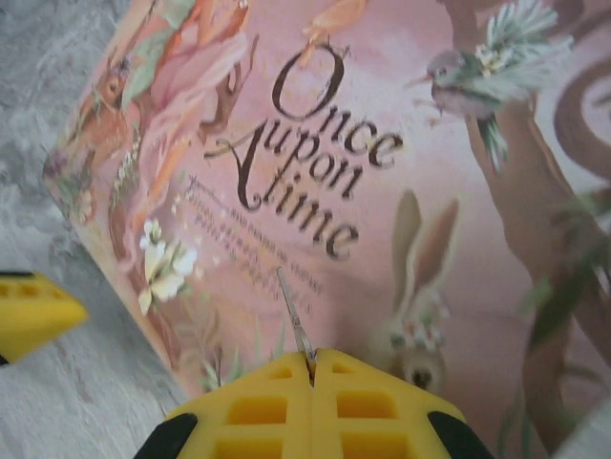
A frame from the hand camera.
Input: The surface at (x=305, y=237) is how far from the book cover @ (x=382, y=143)? Answer in a sentence. It may not be in the frame, in which case answer 'NOT_FOUND'.
Output: As the crow flies, the book cover @ (x=382, y=143) to the surface at (x=305, y=237) is 3.5 centimetres.
Input: Need to know the nearer one: the surface at (x=273, y=61) or the surface at (x=589, y=234). Answer in a sentence.
Output: In the depth comparison of the surface at (x=273, y=61) and the surface at (x=589, y=234), the closer one is the surface at (x=589, y=234).
Input: Work out how far the surface at (x=317, y=231) is from the camera's viewpoint. Answer in a sentence.
Output: The range from the camera to the surface at (x=317, y=231) is 11.0 centimetres.
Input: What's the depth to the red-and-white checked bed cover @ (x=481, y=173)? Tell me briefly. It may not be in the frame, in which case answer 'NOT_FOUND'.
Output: NOT_FOUND
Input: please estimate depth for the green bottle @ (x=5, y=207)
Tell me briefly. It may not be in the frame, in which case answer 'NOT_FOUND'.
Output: NOT_FOUND
